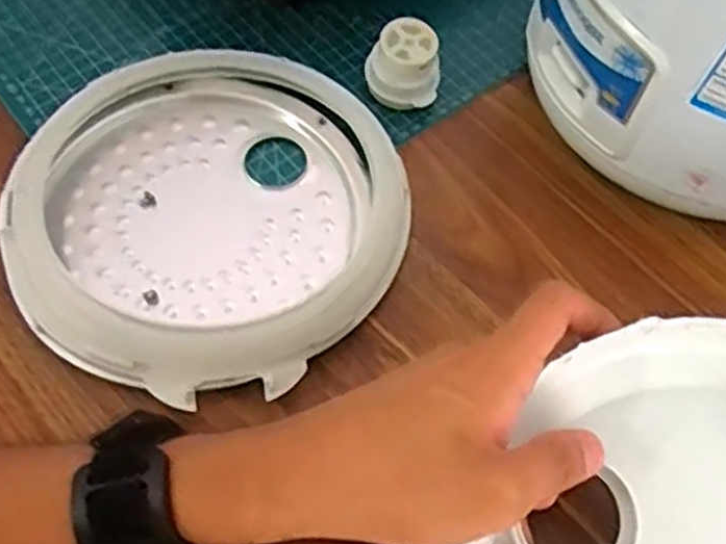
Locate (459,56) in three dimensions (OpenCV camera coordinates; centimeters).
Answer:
(5.8, -12.9, 47.3)

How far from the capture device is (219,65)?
43.3 cm

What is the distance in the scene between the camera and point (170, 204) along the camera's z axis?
1.366 feet

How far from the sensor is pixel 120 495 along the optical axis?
269 mm

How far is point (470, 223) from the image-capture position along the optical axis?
0.427m

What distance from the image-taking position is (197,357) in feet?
1.148

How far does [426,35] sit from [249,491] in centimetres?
27.3

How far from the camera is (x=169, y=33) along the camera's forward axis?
1.596 feet

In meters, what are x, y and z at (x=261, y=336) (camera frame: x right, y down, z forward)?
(-0.044, 0.028, 0.350)

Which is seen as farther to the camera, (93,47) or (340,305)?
(93,47)

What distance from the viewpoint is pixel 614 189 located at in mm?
438

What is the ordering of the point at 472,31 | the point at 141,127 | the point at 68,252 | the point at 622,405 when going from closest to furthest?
the point at 622,405 < the point at 68,252 < the point at 141,127 < the point at 472,31

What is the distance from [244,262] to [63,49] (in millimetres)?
188

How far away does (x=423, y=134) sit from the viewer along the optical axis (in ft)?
1.477

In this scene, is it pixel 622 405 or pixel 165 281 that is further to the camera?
pixel 165 281

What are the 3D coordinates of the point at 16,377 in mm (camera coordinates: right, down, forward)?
(-160, 49, 370)

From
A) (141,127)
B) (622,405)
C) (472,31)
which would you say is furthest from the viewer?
(472,31)

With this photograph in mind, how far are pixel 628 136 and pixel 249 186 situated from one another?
0.636ft

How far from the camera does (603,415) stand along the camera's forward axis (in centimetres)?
32.2

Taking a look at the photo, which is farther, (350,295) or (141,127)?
(141,127)

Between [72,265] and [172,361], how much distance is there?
0.290 ft

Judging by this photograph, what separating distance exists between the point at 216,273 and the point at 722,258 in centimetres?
26.5

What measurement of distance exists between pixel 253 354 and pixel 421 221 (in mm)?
123
